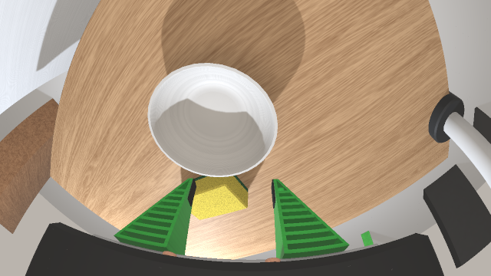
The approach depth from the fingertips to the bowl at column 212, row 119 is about 13.0 cm.
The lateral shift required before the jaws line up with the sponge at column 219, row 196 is 3.3 cm left.
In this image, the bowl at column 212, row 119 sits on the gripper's left.
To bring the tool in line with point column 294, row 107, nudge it right.
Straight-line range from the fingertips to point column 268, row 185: 20.8 cm.
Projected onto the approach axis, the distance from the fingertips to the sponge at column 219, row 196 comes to 9.7 cm.
